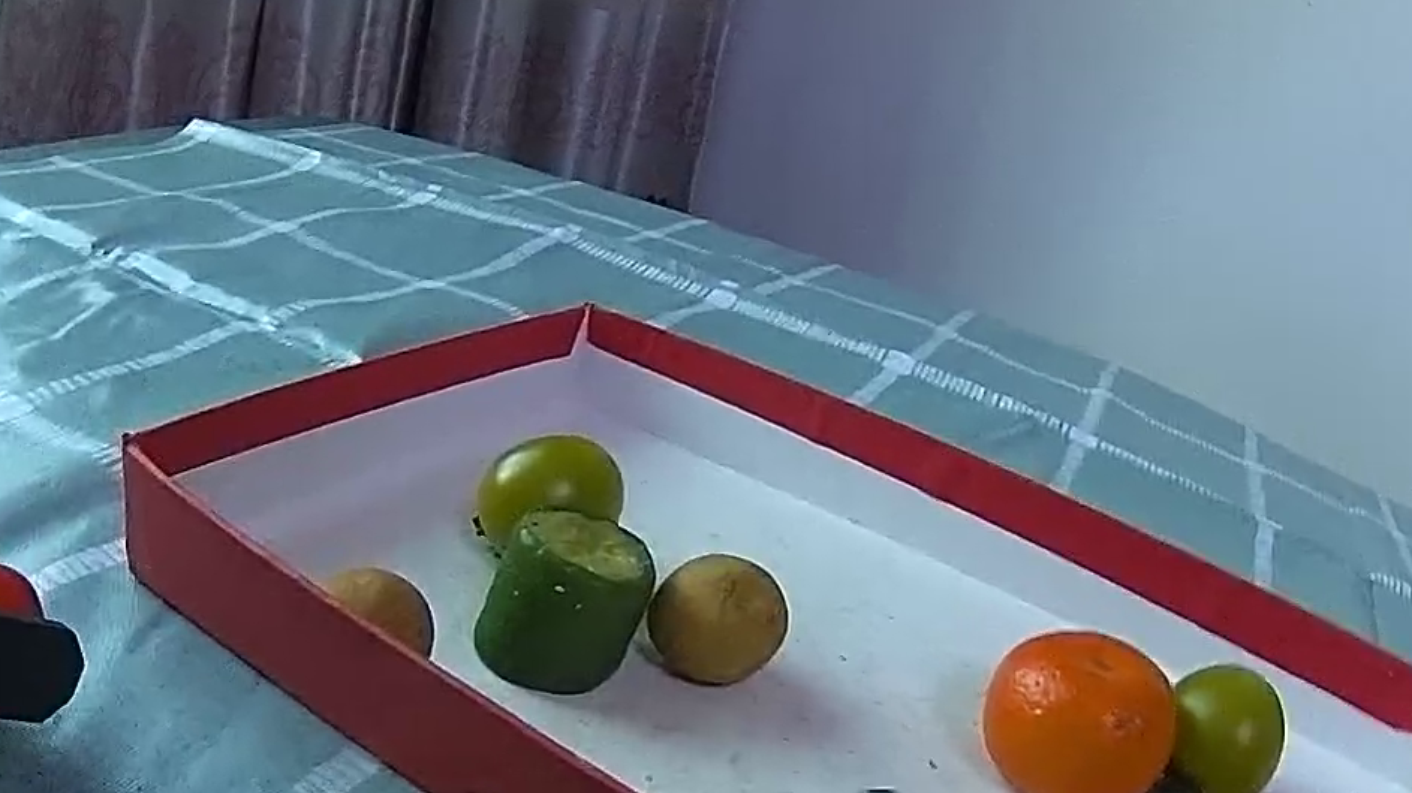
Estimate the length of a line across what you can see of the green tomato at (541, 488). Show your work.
Physical size ≈ 3.6 cm
Edge pixels: (475, 506), (617, 468)
Size in the image = √((617 - 475)² + (506 - 468)²) = 147 px
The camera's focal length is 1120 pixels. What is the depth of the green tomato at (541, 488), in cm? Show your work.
Distance = focal length × physical size / size in the image = 1120 × 3.6 / 147 = 27.4 cm
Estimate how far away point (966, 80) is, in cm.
112.2
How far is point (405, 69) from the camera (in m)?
1.07
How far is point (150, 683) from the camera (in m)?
0.22
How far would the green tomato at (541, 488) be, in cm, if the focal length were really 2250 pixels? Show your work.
Distance = focal length × physical size / size in the image = 2250 × 3.6 / 147 = 55.1 cm
